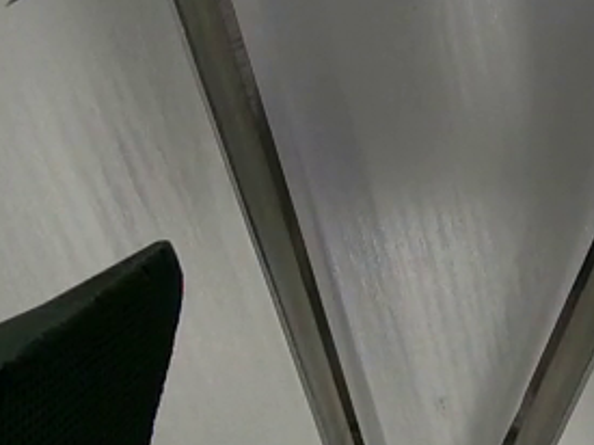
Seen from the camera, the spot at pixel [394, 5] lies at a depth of 14 cm.
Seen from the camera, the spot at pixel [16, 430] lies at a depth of 10 cm.
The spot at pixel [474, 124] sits 15 cm from the camera.
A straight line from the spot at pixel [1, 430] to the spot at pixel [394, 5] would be 9 cm long.
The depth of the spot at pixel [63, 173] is 17 cm.
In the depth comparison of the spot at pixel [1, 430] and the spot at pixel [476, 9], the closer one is the spot at pixel [1, 430].
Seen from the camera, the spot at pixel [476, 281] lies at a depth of 17 cm.
